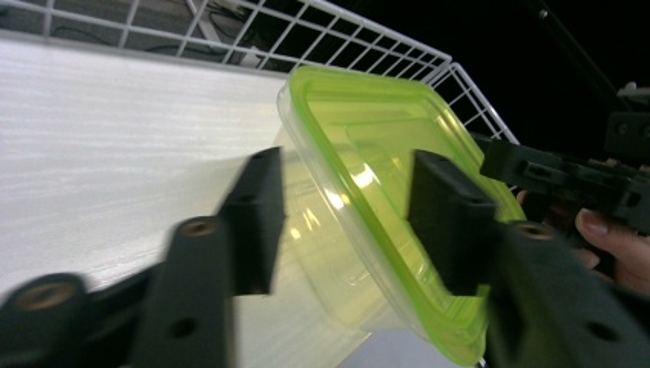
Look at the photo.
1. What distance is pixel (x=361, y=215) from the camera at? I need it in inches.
6.0
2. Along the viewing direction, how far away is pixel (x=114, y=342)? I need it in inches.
2.5
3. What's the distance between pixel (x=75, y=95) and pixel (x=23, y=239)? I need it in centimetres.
14.7
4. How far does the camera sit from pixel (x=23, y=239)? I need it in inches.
9.4
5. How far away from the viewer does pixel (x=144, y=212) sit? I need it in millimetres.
300
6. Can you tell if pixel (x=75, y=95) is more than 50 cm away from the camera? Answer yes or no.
no
